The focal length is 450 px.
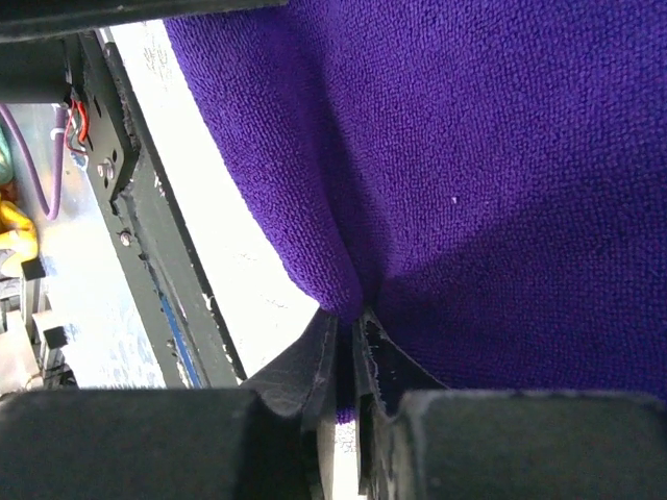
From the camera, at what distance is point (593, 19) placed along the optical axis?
8.2 centimetres

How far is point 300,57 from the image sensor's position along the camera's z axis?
140 millimetres

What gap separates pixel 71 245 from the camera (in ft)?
1.61

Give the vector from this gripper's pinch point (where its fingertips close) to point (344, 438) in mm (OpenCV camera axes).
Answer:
(0, 58, 35)

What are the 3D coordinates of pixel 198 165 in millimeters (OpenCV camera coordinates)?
(-68, -43, 229)

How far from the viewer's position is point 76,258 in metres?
0.49

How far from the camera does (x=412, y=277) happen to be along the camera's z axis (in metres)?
0.12

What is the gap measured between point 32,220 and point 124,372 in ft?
1.10

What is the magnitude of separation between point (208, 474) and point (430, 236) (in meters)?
0.10

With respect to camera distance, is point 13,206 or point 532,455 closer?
point 532,455

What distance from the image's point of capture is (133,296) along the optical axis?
34.8 cm

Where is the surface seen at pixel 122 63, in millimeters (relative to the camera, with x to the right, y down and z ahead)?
(-128, -114, 278)

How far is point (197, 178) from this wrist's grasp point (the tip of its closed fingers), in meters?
0.12

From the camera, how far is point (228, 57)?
0.13 meters

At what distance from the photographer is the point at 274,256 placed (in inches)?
7.69

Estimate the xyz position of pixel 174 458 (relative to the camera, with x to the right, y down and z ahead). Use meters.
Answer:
(-0.011, 0.015, 0.032)

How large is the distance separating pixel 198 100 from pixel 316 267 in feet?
0.20

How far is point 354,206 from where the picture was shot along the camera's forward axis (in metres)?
0.14

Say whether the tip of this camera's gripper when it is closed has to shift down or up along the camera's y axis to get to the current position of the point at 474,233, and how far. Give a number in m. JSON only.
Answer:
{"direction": "up", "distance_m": 0.023}

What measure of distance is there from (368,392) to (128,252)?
0.982ft

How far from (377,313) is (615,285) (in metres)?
0.07

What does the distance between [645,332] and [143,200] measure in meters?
0.28

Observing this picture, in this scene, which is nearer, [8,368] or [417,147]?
[417,147]

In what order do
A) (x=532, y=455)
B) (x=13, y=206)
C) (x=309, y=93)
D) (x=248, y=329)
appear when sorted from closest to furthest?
(x=532, y=455)
(x=309, y=93)
(x=248, y=329)
(x=13, y=206)

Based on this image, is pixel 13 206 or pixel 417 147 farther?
pixel 13 206

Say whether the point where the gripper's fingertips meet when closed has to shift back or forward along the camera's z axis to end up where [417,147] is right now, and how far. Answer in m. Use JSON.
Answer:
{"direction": "back", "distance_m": 0.032}

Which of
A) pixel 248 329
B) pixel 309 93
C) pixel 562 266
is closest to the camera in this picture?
pixel 562 266
